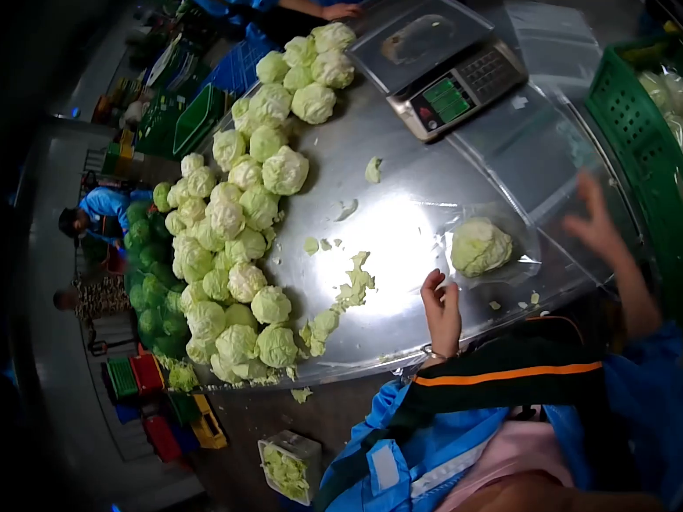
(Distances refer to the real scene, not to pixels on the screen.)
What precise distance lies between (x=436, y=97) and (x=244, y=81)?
272.7 centimetres

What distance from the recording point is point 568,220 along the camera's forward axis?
0.914 feet

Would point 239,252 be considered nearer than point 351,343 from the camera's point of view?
No

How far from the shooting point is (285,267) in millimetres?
833

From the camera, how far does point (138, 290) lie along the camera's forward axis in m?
1.076

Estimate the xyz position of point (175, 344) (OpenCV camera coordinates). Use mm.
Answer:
(-897, 480, 1202)

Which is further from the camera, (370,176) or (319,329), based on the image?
(319,329)

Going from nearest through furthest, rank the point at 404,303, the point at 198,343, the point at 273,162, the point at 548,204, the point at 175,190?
the point at 548,204
the point at 404,303
the point at 273,162
the point at 198,343
the point at 175,190

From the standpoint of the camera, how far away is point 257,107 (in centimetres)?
65.6

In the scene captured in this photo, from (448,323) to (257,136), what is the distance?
2.406 feet

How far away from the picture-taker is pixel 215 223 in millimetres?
709

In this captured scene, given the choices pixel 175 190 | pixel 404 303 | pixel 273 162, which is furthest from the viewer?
pixel 175 190

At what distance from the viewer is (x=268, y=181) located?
72.1 centimetres

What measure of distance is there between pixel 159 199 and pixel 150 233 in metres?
0.201

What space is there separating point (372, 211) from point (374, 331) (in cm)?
30.5

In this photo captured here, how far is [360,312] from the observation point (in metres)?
0.681

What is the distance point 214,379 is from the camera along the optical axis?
1167 mm

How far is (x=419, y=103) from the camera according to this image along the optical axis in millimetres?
524

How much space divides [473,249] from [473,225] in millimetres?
47

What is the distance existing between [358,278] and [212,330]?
0.456 meters

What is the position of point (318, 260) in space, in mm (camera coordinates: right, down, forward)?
(-63, 14, 759)

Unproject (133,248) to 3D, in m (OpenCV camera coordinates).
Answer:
(-1.214, -0.033, 1.226)

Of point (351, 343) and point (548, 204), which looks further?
point (351, 343)
